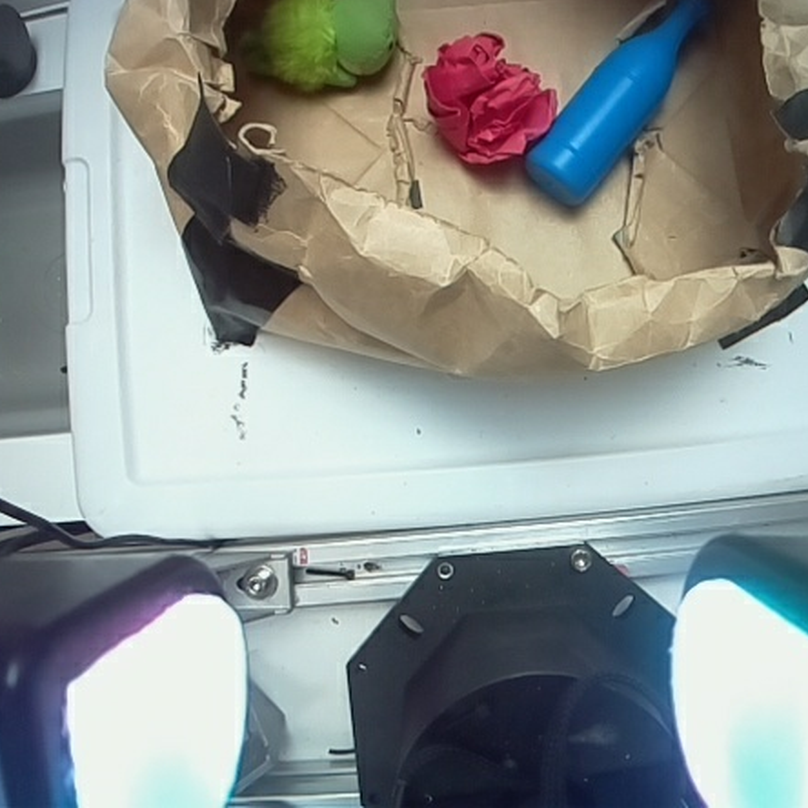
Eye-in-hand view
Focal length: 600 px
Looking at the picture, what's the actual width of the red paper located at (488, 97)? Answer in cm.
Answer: About 5.4 cm.
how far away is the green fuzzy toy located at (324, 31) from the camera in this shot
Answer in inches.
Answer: About 10.2 in.
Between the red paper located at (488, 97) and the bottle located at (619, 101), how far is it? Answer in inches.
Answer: About 2.3 in.
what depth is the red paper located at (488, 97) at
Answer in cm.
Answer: About 25.3 cm.
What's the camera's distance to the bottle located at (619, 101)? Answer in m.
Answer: About 0.260 m.
